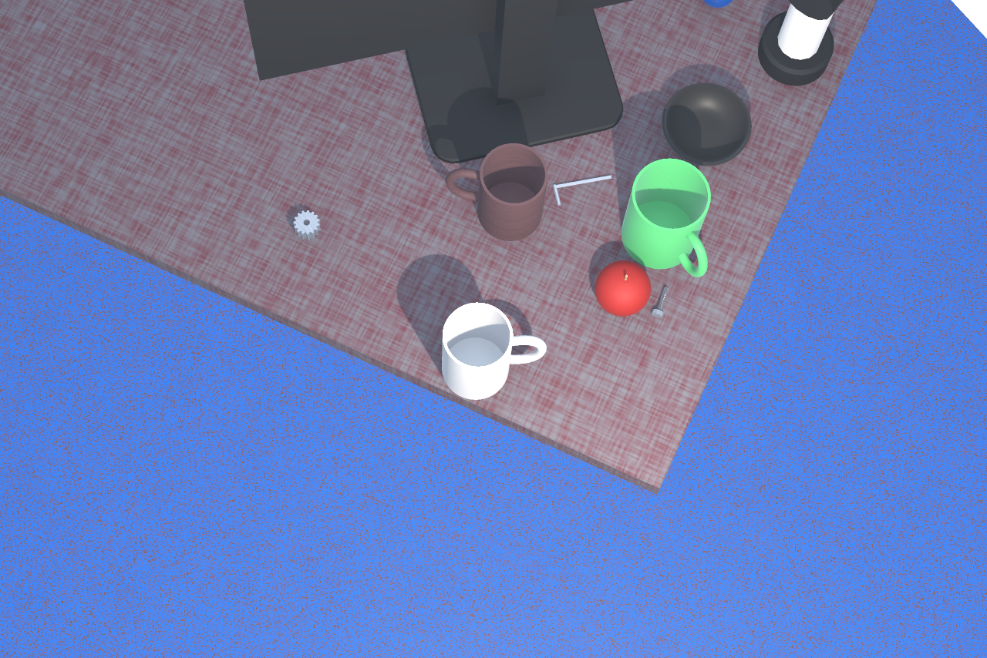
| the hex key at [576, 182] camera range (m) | 1.97 |
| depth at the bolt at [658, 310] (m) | 1.92 |
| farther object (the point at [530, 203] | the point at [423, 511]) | point at [423, 511] |
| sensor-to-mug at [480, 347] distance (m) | 1.90 |
